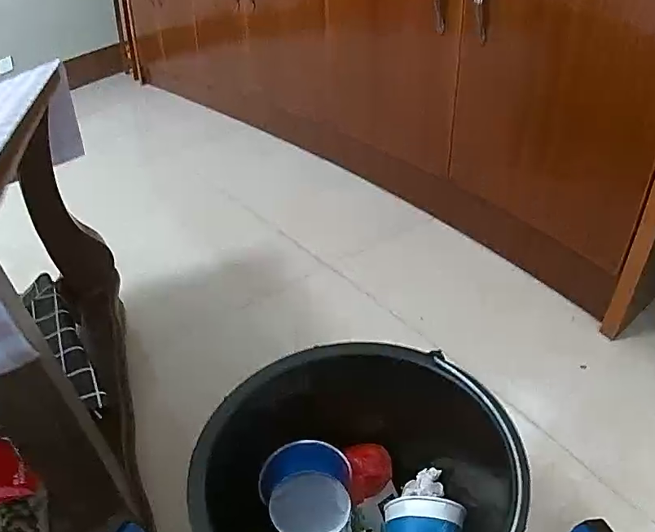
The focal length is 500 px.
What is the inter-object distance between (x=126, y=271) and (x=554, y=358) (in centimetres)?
79.2

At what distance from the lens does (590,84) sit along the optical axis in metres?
0.619

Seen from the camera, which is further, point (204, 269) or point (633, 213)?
point (204, 269)

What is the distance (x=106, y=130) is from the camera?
5.635ft

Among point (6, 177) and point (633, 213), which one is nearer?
point (6, 177)

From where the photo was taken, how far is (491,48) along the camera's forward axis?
73.6 cm

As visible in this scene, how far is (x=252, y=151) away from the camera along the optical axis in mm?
1367

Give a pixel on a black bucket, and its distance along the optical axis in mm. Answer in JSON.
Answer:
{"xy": [481, 419], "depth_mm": 362}

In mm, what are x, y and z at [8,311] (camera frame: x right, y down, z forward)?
(-185, 16, 248)

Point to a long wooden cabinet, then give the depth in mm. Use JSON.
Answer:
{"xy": [432, 28], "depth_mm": 815}

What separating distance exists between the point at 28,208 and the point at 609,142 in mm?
833

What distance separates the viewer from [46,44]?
2.235m

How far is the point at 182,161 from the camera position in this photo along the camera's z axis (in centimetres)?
135.6

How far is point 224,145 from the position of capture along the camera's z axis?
4.679 feet

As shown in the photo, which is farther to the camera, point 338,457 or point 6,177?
point 338,457

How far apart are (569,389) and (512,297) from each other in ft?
0.689

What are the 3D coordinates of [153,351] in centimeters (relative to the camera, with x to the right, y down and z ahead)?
(-27.8, 12.7, 75.4)

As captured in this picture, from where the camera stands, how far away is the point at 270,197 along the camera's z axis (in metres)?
1.134

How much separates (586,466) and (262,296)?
0.572 metres
